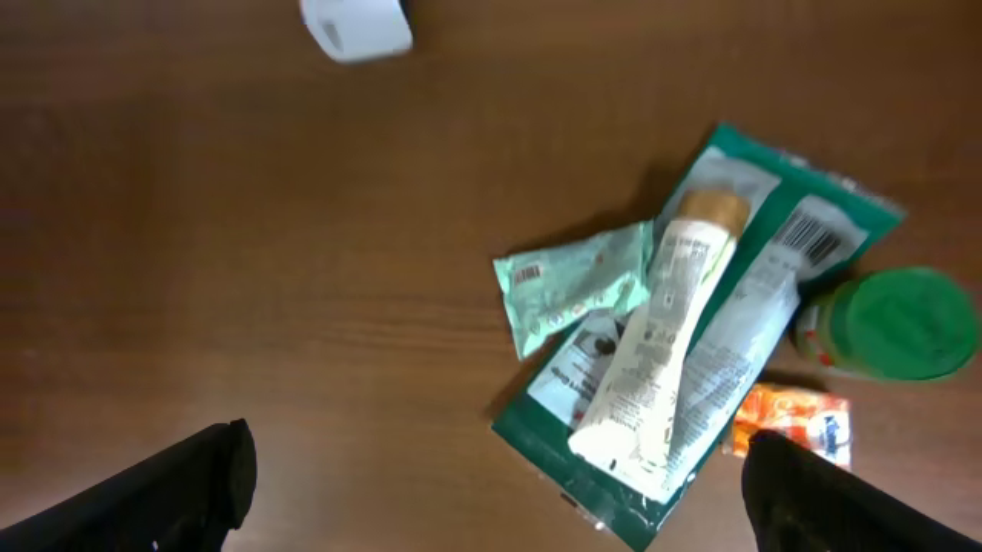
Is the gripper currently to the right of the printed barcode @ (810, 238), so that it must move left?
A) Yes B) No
B
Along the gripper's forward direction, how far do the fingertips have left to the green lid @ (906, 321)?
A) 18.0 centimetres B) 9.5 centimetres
A
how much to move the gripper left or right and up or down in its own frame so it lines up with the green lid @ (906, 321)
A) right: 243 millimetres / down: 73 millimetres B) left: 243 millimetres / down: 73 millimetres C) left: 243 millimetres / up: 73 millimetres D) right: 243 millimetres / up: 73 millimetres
A
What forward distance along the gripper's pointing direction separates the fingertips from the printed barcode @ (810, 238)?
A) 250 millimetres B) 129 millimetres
A
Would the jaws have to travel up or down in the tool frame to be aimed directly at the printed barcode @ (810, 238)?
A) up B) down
B
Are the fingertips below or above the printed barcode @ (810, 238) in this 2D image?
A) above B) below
B
